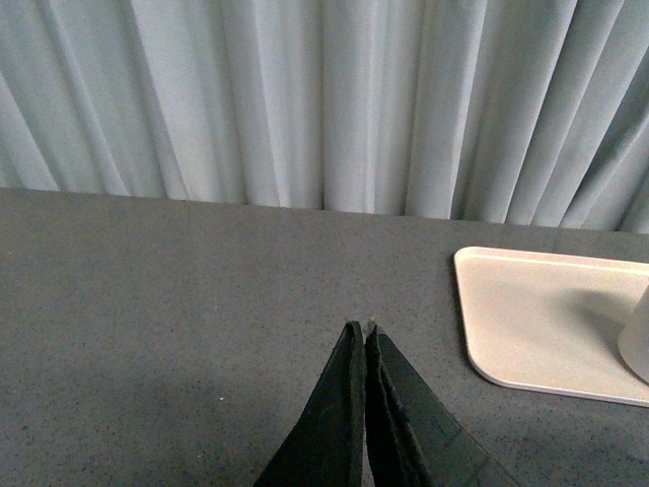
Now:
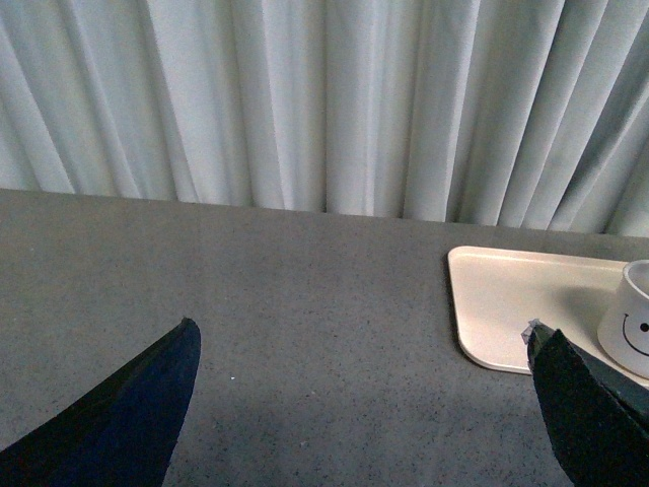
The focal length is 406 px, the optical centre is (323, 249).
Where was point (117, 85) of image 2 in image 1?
[98, 76]
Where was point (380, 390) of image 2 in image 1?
hidden
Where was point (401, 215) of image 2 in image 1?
[403, 211]
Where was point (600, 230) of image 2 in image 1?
[615, 227]
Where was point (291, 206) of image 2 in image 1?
[287, 202]
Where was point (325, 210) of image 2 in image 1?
[322, 207]
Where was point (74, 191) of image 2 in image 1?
[58, 188]
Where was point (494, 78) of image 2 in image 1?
[504, 65]
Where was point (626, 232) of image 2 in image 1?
[642, 229]
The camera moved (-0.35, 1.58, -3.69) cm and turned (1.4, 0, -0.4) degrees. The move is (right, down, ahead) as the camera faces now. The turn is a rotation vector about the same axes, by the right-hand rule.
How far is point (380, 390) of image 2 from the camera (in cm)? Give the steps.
Same point in image 1: hidden, so can't triangulate
Depth: about 37.6 cm
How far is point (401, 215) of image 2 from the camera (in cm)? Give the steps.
Same point in image 1: (403, 211)
Lens distortion: small
Without the rotation = (403, 211) rotated by (-1.4, 0, 0.4) degrees = (403, 222)
Parallax in y = 222 - 215 = 7 px, too small to triangulate
Depth: about 70.8 cm
